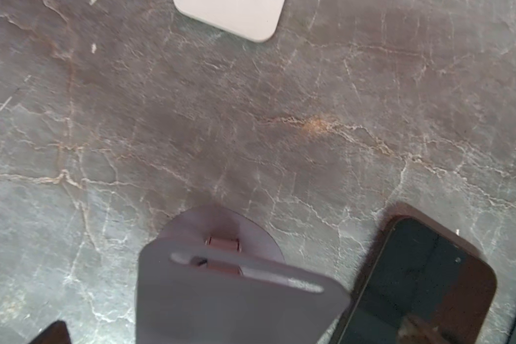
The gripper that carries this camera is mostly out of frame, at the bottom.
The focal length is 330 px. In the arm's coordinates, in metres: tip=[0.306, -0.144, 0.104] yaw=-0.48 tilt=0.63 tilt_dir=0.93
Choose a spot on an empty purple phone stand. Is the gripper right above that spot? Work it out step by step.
Empty purple phone stand: pixel (226, 325)
Where the gripper would land: (233, 327)
Offset right in the picture ≈ -0.002 m
Offset up in the picture ≈ -0.001 m
Picture right, in the arm's axes = (cos(yaw), sin(yaw)) = (cos(-0.48), sin(-0.48)) = (0.887, -0.462)
Picture up, in the arm's axes = (-sin(yaw), cos(yaw)) = (0.462, 0.887)
Move = offset right × picture right + offset up × picture up = -0.002 × (0.887, -0.462) + (-0.001) × (0.462, 0.887) = (-0.002, 0.000) m
New position = tip + move = (0.306, -0.144) + (-0.002, 0.000) = (0.304, -0.144) m
Distance to move = √((-0.002)² + 0.000²) = 0.002 m
Lined up (within 0.02 m)? 0.002 < 0.02, so yes
